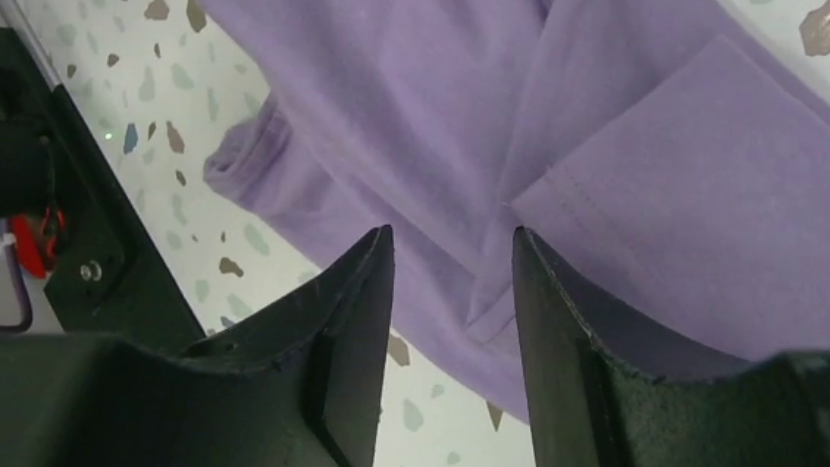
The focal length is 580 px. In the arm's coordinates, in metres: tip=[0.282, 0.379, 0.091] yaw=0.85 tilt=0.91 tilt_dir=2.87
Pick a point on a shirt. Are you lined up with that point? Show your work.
Shirt: at (460, 0)
Spot straight below the gripper: (554, 203)
Error right in the picture ≈ -0.021 m
Error up in the picture ≈ 0.071 m
Picture right, in the arm's axes = (cos(yaw), sin(yaw)) = (cos(0.85), sin(0.85)) = (0.660, 0.751)
Picture up, in the arm's axes = (-sin(yaw), cos(yaw)) = (-0.751, 0.660)
Move = error right × picture right + error up × picture up = -0.021 × (0.660, 0.751) + 0.071 × (-0.751, 0.660) = (-0.067, 0.031) m
Goal = tip + move = (0.282, 0.379) + (-0.067, 0.031) = (0.215, 0.410) m
Distance to move = √((-0.067)² + 0.031²) = 0.074 m
Lined up (within 0.02 m)? 0.074 ≥ 0.02, so no
